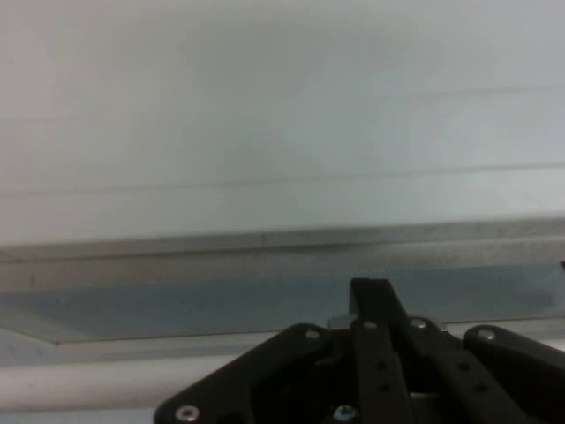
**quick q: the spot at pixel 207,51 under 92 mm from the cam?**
nope

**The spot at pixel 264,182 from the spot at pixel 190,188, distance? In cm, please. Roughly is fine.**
3 cm

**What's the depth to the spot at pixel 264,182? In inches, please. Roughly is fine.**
8 in

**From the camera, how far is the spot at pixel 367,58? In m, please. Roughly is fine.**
0.21 m

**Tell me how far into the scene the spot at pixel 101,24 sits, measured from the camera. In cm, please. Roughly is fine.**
22 cm

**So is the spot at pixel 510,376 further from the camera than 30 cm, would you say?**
nope

